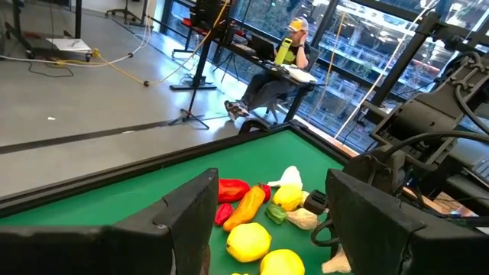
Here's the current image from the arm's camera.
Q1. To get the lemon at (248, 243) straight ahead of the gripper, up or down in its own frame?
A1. down

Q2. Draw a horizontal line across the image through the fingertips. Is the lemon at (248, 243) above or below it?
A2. below

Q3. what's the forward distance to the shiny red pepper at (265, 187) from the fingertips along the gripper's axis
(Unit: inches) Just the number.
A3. 13

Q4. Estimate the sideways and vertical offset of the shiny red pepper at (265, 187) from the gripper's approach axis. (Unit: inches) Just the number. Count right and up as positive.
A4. 1, -8

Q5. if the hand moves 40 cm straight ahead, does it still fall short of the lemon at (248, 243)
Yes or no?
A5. no

